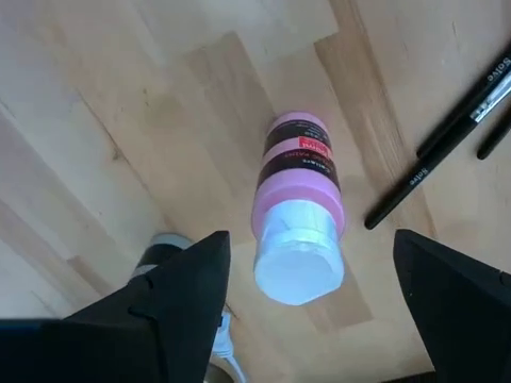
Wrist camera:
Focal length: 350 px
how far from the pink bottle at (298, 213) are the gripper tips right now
Around 1.3 cm to the pink bottle at (298, 213).
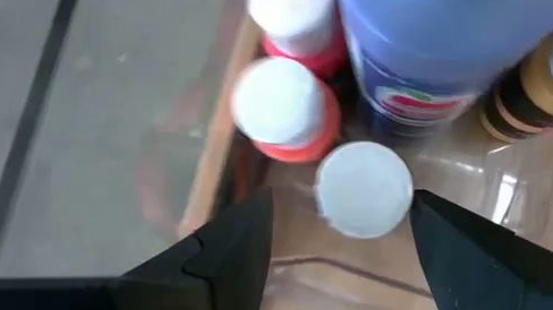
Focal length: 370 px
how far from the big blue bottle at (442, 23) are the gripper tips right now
Around 5.9 cm to the big blue bottle at (442, 23).
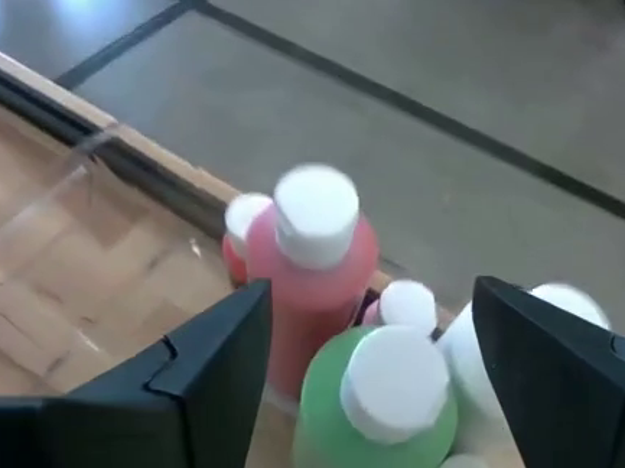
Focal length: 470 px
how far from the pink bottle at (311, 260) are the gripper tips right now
Around 5.0 cm to the pink bottle at (311, 260).
